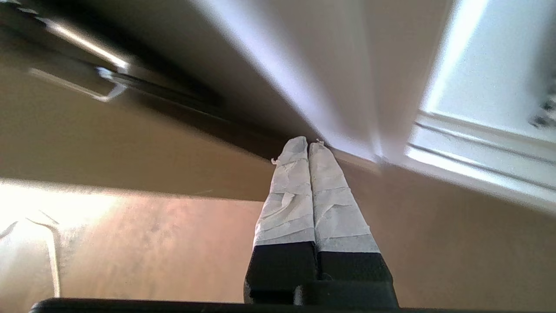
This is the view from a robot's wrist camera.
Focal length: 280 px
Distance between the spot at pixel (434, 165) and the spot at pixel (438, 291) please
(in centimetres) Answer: Best guess: 24.9 centimetres.
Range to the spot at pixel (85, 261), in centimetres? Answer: About 89.3 centimetres from the camera.
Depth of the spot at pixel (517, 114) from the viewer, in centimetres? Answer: That's 48.6 centimetres.
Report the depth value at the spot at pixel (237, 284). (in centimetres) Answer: 70.2 centimetres.
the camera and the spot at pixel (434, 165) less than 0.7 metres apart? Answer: yes
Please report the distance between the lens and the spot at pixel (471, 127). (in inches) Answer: 20.1 inches or so.
